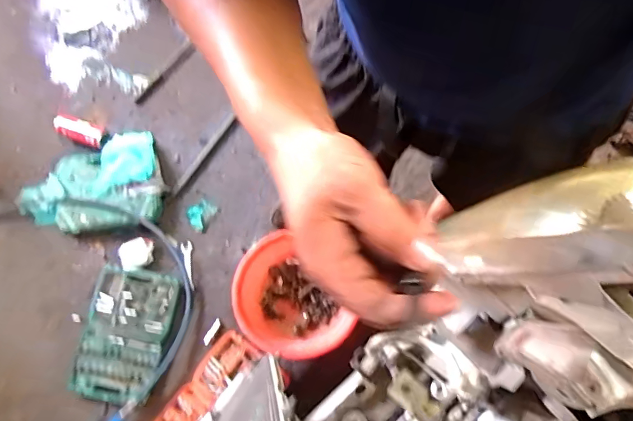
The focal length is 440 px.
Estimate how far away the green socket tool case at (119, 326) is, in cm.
134.4
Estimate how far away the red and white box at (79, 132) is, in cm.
149.1
